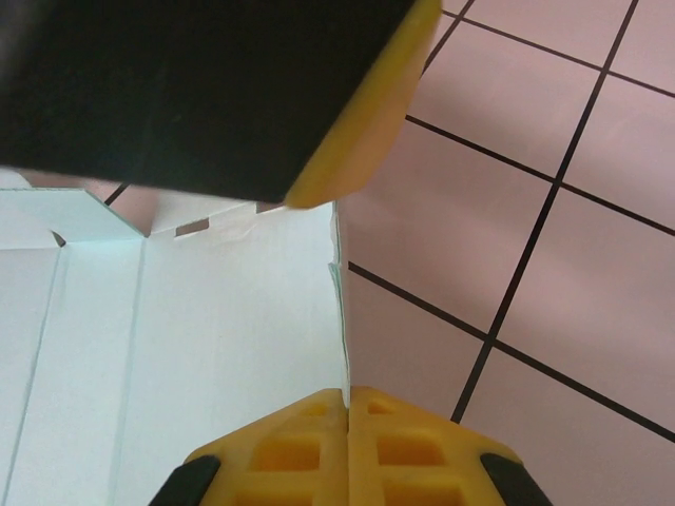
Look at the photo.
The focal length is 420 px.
Judging by eye, the surface at (x=474, y=390) is 7.0 inches from the camera.
The card @ (x=212, y=337) lies at roughly 7.2 inches from the camera.
From the lens, the surface at (x=494, y=367) is about 7.1 inches away.
Of the surface at (x=61, y=246) and the surface at (x=601, y=106), the one in front from the camera's view is the surface at (x=61, y=246).
Seen from the camera, the surface at (x=249, y=328) lies at a depth of 7.1 inches.
